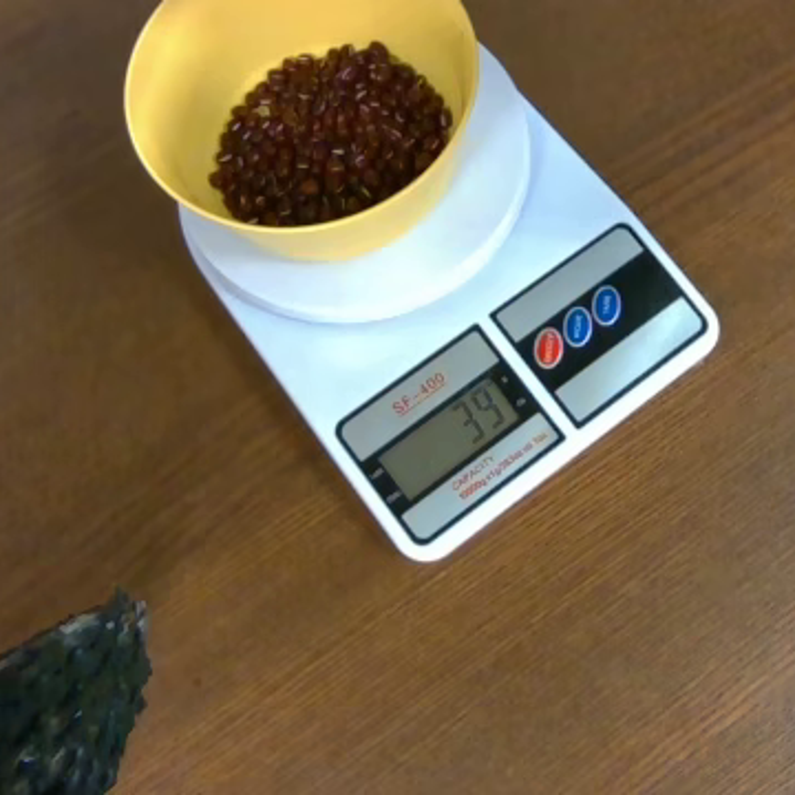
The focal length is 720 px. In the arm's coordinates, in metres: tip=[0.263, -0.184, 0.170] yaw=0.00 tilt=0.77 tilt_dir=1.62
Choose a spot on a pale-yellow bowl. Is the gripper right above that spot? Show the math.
Pale-yellow bowl: pixel (210, 45)
Where the gripper would land: (510, 641)
Error right in the picture ~ -0.109 m
Error up in the picture ~ 0.209 m
Picture right, in the arm's axes = (cos(yaw), sin(yaw)) = (cos(0.00), sin(0.00)) = (1.000, 0.000)
Picture up, in the arm's axes = (-sin(yaw), cos(yaw)) = (0.000, 1.000)
Move = error right * picture right + error up * picture up = -0.109 * (1.000, 0.000) + 0.209 * (0.000, 1.000) = (-0.109, 0.209) m
New position = tip + move = (0.263, -0.184) + (-0.109, 0.209) = (0.154, 0.025) m
Distance to move = sqrt((-0.109)**2 + 0.209**2) = 0.236 m
Lined up (within 0.02 m)? 0.236 >= 0.02, so no
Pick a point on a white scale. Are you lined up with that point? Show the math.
White scale: pixel (467, 350)
Where the gripper would land: (510, 641)
Error right in the picture ~ -0.016 m
Error up in the picture ~ 0.106 m
Picture right, in the arm's axes = (cos(yaw), sin(yaw)) = (cos(0.00), sin(0.00)) = (1.000, 0.000)
Picture up, in the arm's axes = (-sin(yaw), cos(yaw)) = (0.000, 1.000)
Move = error right * picture right + error up * picture up = -0.016 * (1.000, 0.000) + 0.106 * (0.000, 1.000) = (-0.016, 0.106) m
New position = tip + move = (0.263, -0.184) + (-0.016, 0.106) = (0.247, -0.078) m
Distance to move = sqrt((-0.016)**2 + 0.106**2) = 0.107 m
Lined up (within 0.02 m)? 0.107 >= 0.02, so no
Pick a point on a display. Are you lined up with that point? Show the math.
Display: pixel (475, 416)
Where the gripper would land: (510, 641)
Error right in the picture ~ -0.012 m
Error up in the picture ~ 0.081 m
Picture right, in the arm's axes = (cos(yaw), sin(yaw)) = (cos(0.00), sin(0.00)) = (1.000, 0.000)
Picture up, in the arm's axes = (-sin(yaw), cos(yaw)) = (0.000, 1.000)
Move = error right * picture right + error up * picture up = -0.012 * (1.000, 0.000) + 0.081 * (0.000, 1.000) = (-0.012, 0.081) m
New position = tip + move = (0.263, -0.184) + (-0.012, 0.081) = (0.251, -0.103) m
Distance to move = sqrt((-0.012)**2 + 0.081**2) = 0.082 m
Lined up (within 0.02 m)? 0.082 >= 0.02, so no
